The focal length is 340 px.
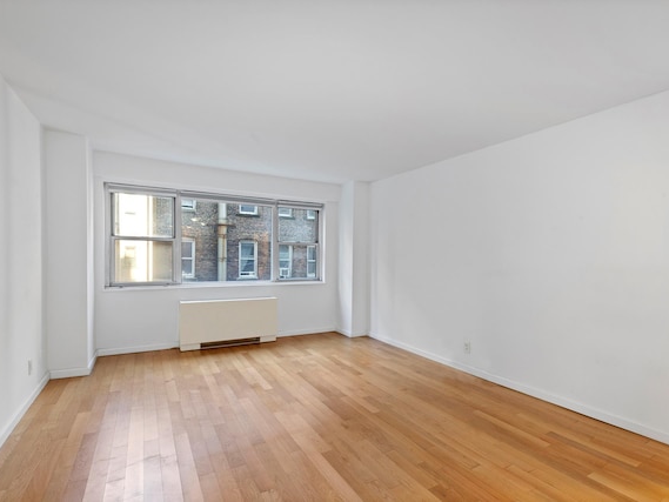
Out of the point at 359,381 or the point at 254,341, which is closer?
the point at 359,381

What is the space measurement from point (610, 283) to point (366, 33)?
8.77ft

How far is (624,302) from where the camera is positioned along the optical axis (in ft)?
8.69

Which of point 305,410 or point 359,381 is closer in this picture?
point 305,410

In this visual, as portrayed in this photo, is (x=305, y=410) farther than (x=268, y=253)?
No

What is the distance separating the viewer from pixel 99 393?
3257 millimetres

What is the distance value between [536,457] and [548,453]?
4.9 inches

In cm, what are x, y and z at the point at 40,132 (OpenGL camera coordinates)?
(-286, 116, -339)

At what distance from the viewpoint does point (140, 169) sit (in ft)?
14.6

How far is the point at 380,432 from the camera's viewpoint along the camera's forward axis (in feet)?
8.41

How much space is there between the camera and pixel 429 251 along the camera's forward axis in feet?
14.6

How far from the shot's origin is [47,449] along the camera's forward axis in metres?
2.34

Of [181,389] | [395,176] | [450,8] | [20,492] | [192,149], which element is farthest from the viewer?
[395,176]

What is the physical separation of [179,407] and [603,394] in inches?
139

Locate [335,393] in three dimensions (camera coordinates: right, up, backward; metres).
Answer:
(0.01, -1.36, -3.29)

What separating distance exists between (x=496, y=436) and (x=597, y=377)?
107 centimetres

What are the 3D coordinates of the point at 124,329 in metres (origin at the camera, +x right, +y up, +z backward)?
(-2.70, -1.01, -4.46)

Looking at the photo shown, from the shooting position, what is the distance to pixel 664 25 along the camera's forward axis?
1.72 m

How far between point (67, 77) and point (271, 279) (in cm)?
367

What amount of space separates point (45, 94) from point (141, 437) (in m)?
2.71

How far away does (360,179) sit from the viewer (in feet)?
17.7

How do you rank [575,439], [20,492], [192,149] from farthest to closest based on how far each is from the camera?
[192,149], [575,439], [20,492]

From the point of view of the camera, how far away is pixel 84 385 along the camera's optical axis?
346 centimetres
